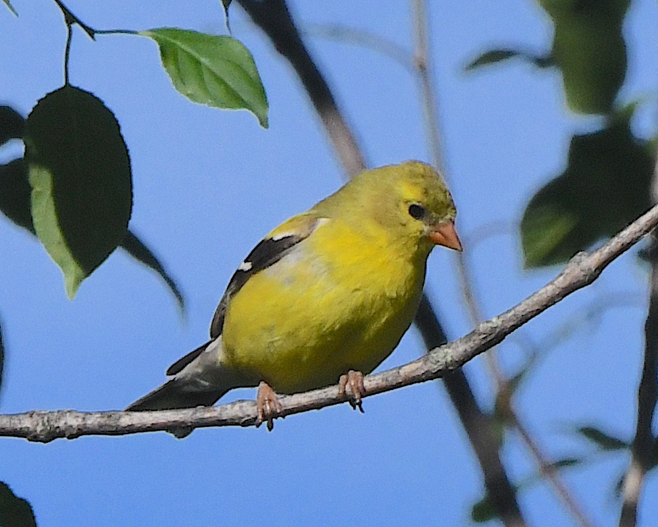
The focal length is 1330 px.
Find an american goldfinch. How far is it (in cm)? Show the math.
Position in the image: (321, 296)
Edge pixels: (129, 409), (445, 188)
Apparent size = sqrt((445 - 129)^2 + (409 - 188)^2) = 386 px
Physical size ≈ 10.5 cm
Depth = focal length * physical size / apparent size = 1330 * 10.5 / 386 = 36.2 cm
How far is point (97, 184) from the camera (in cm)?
24.9
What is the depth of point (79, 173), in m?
0.250
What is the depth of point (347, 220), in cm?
37.2
